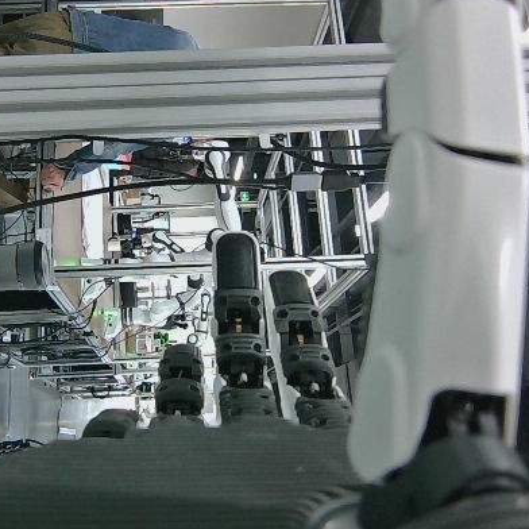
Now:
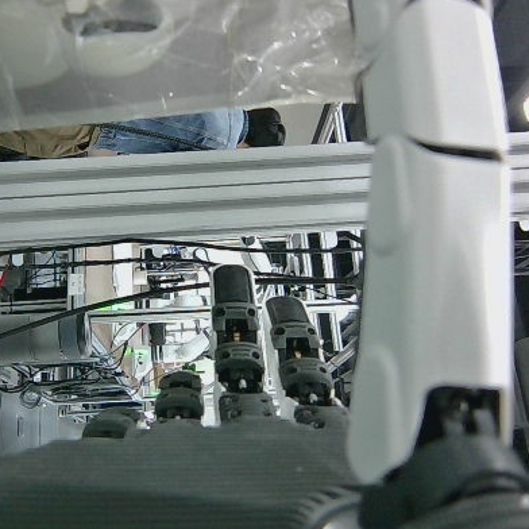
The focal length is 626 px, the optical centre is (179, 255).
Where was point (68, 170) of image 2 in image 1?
[9, 67]
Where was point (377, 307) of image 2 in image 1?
on the gripper
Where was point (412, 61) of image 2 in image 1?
moved
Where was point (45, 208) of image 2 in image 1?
out of view
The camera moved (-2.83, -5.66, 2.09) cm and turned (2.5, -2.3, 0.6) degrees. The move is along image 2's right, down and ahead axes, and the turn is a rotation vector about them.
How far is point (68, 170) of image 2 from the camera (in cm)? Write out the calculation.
Same point in image 1: (9, 67)
Lens distortion: small
With the camera's turn undone = (9, 67) rotated by (-2.5, 2.3, -0.6) degrees = (36, 100)
Shift in y = 100 - 170 = -70 px
Pixels from centre = 100 - 255 = -155 px
Depth = (focal length · move down - pixels from centre · move ahead) / shift = (626 · (-5.66) - (-155) · 2.09) / (-70) = (-3543.16 - (-323.95)) / (-70) = -3219.21 / (-70) = 46.0 cm
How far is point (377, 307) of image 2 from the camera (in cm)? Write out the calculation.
Same point in image 1: it moves with the camera, so can't triangulate
Depth by eye ≈ 7.7 cm
